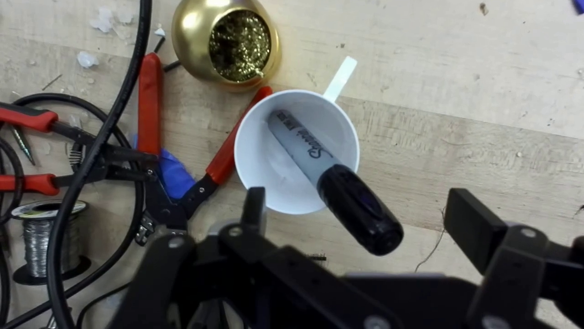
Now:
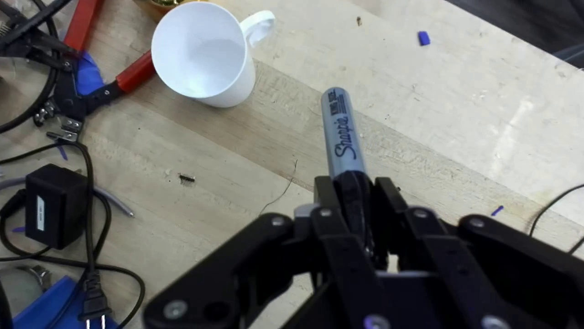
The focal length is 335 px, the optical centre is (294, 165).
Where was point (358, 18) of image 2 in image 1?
[482, 5]
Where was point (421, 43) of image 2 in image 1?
[579, 10]
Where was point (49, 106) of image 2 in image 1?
[147, 221]
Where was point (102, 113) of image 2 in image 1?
[202, 211]
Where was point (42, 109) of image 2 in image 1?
[140, 227]
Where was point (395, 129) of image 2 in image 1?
[564, 134]
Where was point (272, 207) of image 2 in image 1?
[425, 266]
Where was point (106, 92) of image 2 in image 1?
[201, 190]
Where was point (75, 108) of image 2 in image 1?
[173, 216]
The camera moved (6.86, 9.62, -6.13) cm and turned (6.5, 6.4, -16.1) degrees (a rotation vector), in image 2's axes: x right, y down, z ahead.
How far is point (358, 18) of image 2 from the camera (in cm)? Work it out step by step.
In image 1: (482, 5)
Lens distortion: small
Corrected for the turn = (482, 5) rotated by (-6.5, -6.4, 16.1) degrees = (458, 104)
Disparity in x = 458 - 358 = 100 px
Pixels from centre = 458 - 294 = 164 px
Depth = (focal length · move right - pixels from centre · move ahead) / disparity = (335 · 6.86 - 164 · (-6.13)) / 100 = (2298.1 - (-1005.32)) / 100 = 3303.42 / 100 = 33.0 cm
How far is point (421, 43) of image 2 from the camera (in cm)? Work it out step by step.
In image 1: (579, 10)
Lens distortion: small
Corrected for the turn = (579, 10) rotated by (-6.5, -6.4, 16.1) degrees = (535, 134)
Disparity in x = 535 - 421 = 114 px
Pixels from centre = 535 - 294 = 241 px
Depth = (focal length · move right - pixels from centre · move ahead) / disparity = (335 · 6.86 - 241 · (-6.13)) / 114 = (2298.1 - (-1477.33)) / 114 = 3775.43 / 114 = 33.1 cm
